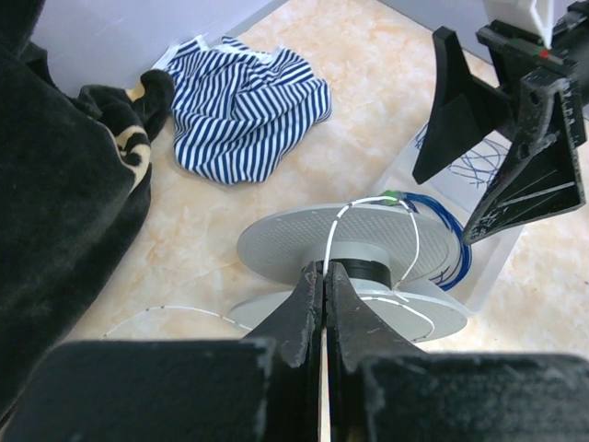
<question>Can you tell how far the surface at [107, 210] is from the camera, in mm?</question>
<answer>376</answer>
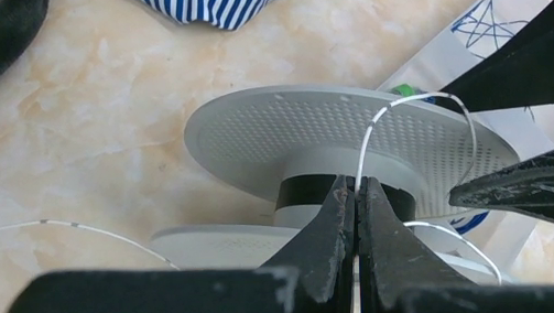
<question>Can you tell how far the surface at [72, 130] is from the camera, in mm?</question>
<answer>360</answer>
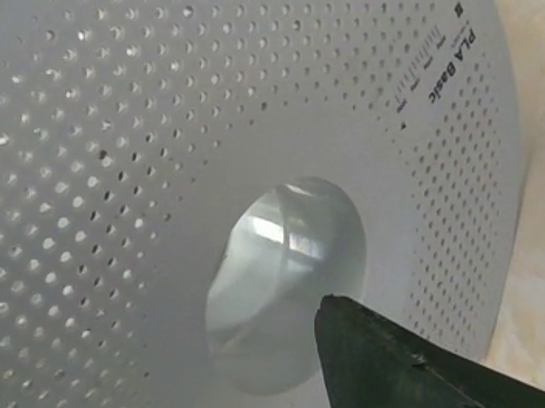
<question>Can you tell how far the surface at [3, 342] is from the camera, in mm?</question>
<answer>110</answer>
